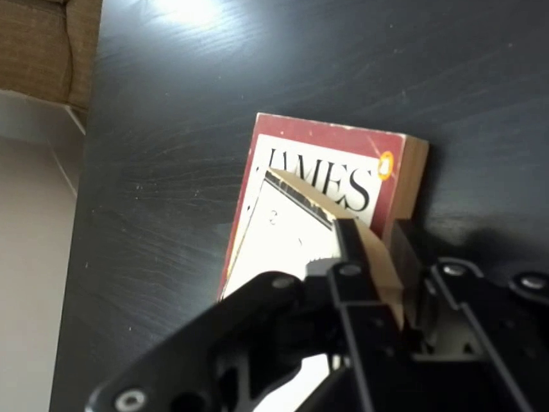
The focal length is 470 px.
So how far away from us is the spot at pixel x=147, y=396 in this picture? 3.3 in
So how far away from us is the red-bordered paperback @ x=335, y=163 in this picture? 8.4 in
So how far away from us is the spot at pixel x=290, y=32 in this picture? 10.6 in
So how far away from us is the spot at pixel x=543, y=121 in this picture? 6.3 in
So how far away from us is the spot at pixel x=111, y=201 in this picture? 17.6 in
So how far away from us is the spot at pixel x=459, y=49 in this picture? 7.4 in
